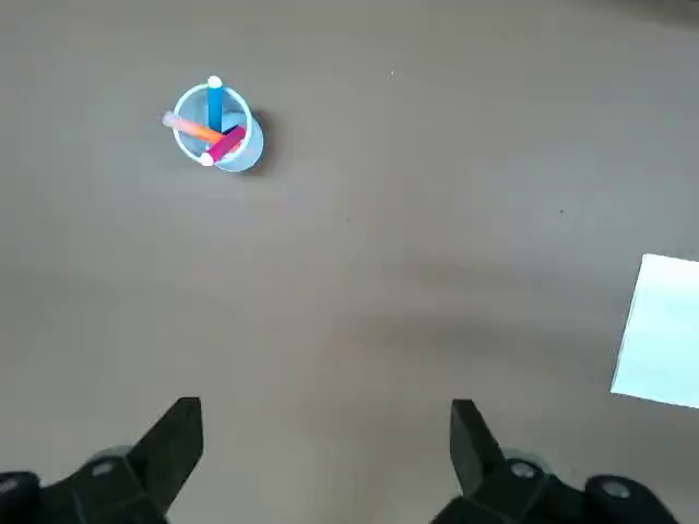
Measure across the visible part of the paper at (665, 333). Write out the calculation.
Physical size ≈ 21.4 cm
Endpoints: (654, 400), (678, 259)
Apparent size = √((678 − 654)² + (400 − 259)²) = 143 px
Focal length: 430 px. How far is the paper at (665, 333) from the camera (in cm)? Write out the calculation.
Depth = focal length × physical size ÷ apparent size = 430 × 21.4 ÷ 143 = 64.3 cm
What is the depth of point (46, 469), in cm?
63.8
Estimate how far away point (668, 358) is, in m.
0.62
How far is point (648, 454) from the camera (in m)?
0.64
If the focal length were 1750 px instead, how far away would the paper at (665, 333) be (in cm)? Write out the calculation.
Depth = focal length × physical size ÷ apparent size = 1750 × 21.4 ÷ 143 = 261.9 cm
